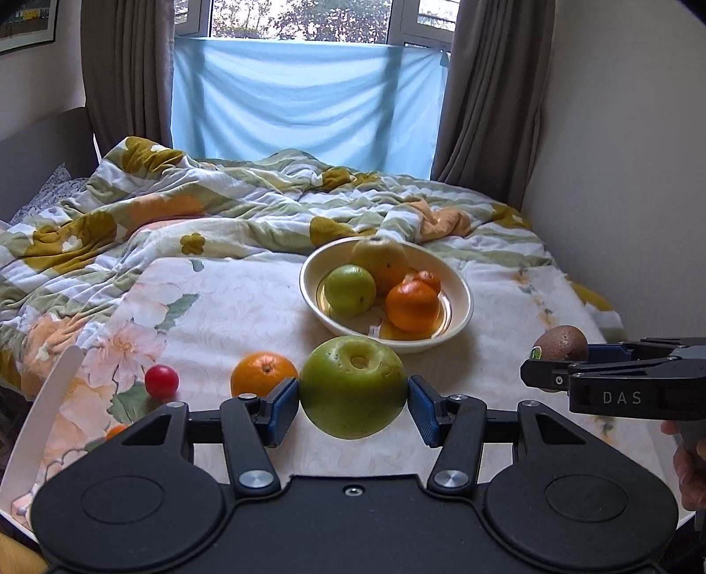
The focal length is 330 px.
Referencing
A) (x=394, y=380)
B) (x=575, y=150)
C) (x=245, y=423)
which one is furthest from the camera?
(x=575, y=150)

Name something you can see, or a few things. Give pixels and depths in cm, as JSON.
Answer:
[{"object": "cream bowl", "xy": [459, 305], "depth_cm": 35.9}, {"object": "pear", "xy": [381, 260], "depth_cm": 35.1}, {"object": "wall", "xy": [619, 176], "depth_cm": 71.4}, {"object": "rumpled flowered quilt", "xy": [176, 207], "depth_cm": 80.2}, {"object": "large green apple", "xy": [353, 386], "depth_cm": 12.1}, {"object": "small red tomato", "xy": [161, 380], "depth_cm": 23.5}]

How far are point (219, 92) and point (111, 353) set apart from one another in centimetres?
141.3

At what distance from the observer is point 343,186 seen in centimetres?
110.5

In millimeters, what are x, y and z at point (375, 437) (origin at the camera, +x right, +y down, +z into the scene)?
(18, 119, 243)

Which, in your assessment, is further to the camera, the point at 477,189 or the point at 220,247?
the point at 477,189

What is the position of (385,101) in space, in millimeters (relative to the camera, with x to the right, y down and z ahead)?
(146, -837, 1315)

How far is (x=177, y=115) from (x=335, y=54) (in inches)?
30.00

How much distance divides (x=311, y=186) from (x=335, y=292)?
2.788 feet

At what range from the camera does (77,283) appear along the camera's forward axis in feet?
1.950

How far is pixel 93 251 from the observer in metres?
0.700

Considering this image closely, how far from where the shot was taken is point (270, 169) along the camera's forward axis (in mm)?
1142

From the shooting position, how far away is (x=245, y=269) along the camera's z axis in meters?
0.403

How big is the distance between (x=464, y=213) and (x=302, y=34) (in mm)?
1058

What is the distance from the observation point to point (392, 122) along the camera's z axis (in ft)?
4.510

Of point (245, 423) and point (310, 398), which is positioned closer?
point (245, 423)

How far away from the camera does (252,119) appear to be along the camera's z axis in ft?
4.371

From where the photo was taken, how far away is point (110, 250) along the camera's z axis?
0.725 meters
